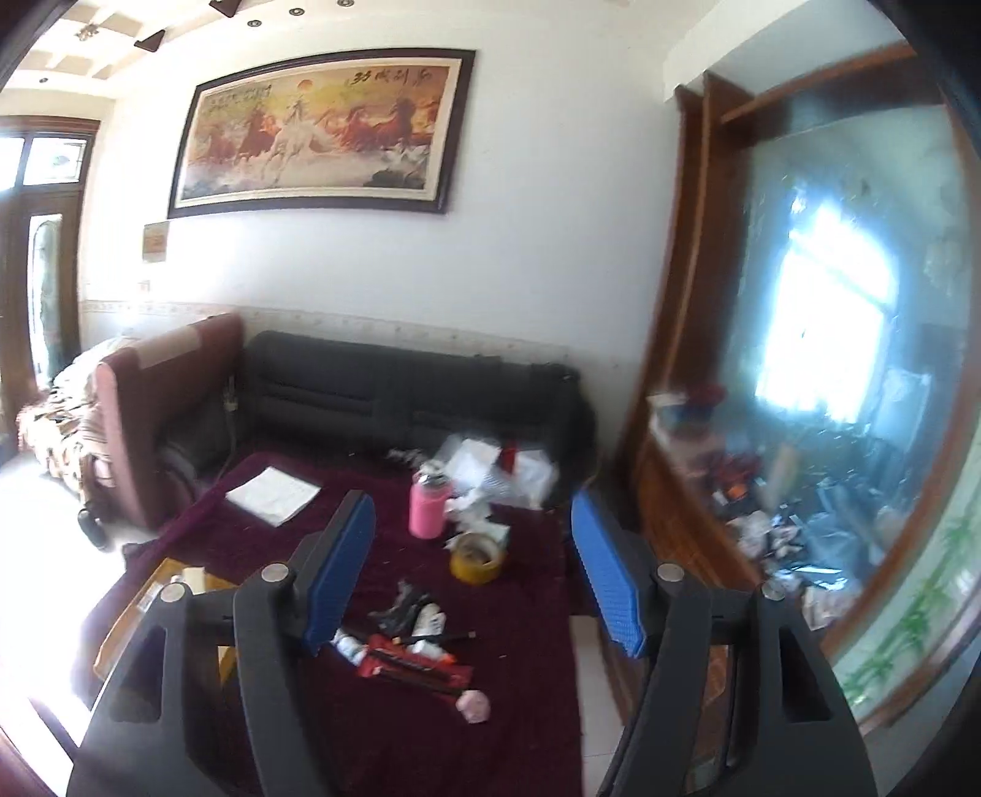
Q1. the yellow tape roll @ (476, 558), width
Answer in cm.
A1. roughly 11.3 cm

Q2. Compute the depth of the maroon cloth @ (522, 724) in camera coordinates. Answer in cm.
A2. roughly 42.8 cm

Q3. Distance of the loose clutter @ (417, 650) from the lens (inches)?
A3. roughly 20.4 in

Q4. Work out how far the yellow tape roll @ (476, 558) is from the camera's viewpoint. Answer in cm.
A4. roughly 73.7 cm

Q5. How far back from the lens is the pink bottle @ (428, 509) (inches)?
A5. roughly 31.0 in

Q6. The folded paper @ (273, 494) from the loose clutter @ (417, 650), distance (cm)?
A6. roughly 55.1 cm

